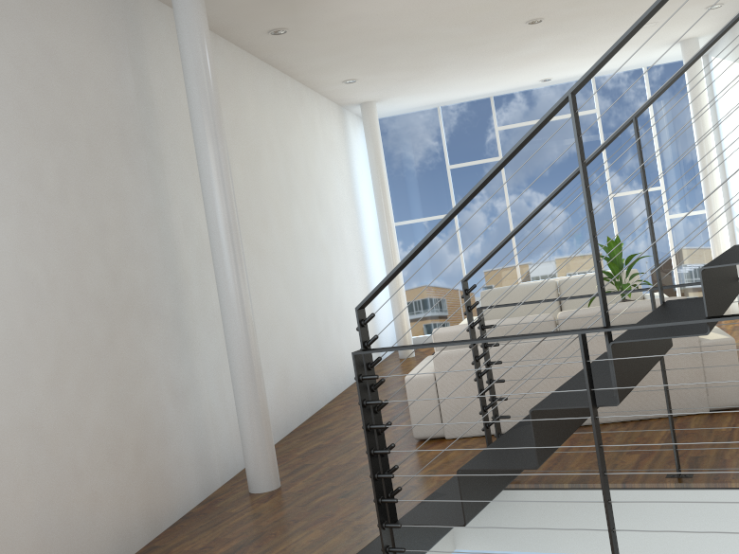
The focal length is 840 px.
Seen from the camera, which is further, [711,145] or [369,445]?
[711,145]

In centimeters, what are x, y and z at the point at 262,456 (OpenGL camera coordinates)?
(-48, -82, -382)

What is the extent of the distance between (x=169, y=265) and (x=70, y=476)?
1.22m

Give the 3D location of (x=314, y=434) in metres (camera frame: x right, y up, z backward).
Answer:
(-0.33, -0.93, -4.96)

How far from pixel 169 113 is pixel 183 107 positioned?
0.62 feet

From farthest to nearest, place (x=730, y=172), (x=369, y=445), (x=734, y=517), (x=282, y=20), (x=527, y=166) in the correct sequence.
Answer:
(x=527, y=166)
(x=730, y=172)
(x=282, y=20)
(x=734, y=517)
(x=369, y=445)

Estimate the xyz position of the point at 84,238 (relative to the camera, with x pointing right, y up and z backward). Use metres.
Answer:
(-1.08, 0.15, -3.18)

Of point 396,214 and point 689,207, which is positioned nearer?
point 689,207

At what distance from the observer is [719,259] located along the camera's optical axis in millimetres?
2257

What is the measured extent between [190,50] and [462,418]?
86.9 inches

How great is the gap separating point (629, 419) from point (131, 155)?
264cm

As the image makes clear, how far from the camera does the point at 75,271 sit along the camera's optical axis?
3.09 meters

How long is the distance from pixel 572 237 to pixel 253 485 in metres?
5.48

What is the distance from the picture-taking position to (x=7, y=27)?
2.89 meters

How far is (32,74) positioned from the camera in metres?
3.00

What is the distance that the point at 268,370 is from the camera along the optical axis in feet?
16.1

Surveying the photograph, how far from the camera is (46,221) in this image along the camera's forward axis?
9.72ft

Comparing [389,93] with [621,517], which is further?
[389,93]

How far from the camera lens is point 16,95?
289cm

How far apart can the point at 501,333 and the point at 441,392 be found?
425 millimetres

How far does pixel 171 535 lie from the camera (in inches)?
133

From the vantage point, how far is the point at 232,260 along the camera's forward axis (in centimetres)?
380

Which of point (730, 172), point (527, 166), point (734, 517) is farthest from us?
point (527, 166)
